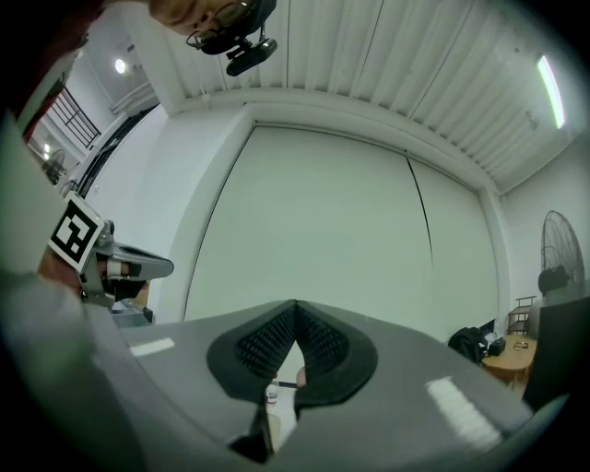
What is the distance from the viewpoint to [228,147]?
0.907 metres

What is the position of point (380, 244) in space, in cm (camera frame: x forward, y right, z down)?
(84.6, 55.9, 7.6)

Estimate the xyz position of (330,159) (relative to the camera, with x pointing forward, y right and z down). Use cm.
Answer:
(106.0, 28.2, -61.3)

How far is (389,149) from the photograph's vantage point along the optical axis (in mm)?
1177

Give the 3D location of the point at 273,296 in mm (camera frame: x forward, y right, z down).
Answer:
(723, -128, 348)

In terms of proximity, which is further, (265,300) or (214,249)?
(214,249)

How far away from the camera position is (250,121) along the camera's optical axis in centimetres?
110.3

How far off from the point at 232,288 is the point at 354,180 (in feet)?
3.713

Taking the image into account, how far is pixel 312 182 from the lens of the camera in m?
0.971

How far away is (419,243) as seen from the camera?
0.861 meters

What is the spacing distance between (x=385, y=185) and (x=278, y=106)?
4.018 ft

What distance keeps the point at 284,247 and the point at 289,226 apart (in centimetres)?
13.8

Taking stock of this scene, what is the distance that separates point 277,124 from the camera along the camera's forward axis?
117.5cm

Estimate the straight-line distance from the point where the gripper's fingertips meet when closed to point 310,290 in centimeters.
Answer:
69.6

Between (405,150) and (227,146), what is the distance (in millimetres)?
1759

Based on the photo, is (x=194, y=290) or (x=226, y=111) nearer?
(x=194, y=290)

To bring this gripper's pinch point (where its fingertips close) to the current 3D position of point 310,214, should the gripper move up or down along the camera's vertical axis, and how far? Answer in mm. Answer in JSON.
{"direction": "up", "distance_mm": 177}

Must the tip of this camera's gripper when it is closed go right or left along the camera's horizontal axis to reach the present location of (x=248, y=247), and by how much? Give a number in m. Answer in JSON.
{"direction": "left", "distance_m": 0.281}

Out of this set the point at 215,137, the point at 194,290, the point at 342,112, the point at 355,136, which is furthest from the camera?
the point at 355,136

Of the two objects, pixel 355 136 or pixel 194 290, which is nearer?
pixel 194 290

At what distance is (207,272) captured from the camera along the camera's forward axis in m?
0.743

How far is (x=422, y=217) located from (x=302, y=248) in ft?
3.501

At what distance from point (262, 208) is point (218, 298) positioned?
614 mm

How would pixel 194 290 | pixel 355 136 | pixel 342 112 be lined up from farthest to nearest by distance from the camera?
pixel 355 136
pixel 342 112
pixel 194 290

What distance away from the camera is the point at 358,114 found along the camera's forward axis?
1.029 m

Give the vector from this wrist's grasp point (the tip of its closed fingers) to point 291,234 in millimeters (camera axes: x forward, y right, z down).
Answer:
(734, -22, -46)

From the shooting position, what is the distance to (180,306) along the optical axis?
2.086 feet
